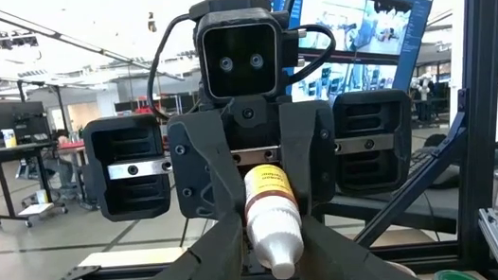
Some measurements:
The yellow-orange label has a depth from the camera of 4 inches.
